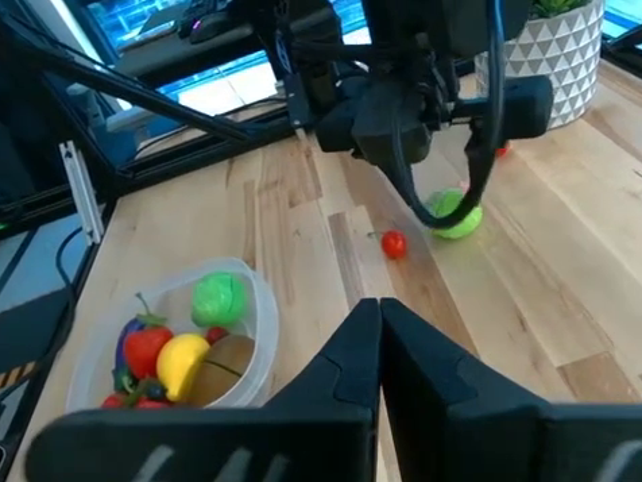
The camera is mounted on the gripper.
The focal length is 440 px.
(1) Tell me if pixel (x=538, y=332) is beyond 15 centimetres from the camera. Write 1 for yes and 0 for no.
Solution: 1
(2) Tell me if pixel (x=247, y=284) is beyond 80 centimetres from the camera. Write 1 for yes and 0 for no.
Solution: 0
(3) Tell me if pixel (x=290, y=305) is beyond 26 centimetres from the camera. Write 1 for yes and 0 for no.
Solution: 1
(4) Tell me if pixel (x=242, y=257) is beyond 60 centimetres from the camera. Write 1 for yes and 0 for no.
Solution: 0
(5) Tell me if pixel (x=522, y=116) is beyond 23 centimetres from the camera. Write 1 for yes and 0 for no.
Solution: 1
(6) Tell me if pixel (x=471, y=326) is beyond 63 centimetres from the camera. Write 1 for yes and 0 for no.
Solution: 0
